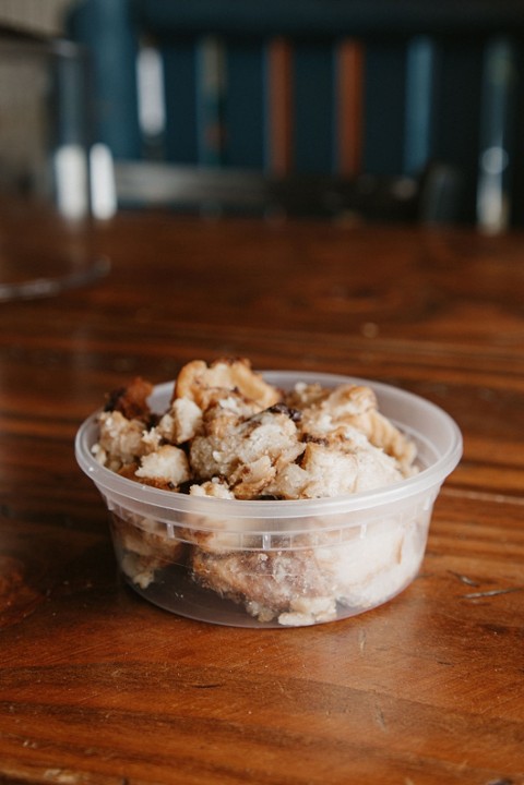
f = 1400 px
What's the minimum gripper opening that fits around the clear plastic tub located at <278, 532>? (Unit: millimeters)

about 98 mm

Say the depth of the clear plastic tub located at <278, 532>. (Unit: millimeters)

about 419 mm

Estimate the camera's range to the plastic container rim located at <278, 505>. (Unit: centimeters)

about 41.4 cm

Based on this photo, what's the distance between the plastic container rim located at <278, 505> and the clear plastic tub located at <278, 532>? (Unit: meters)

about 0.010 m

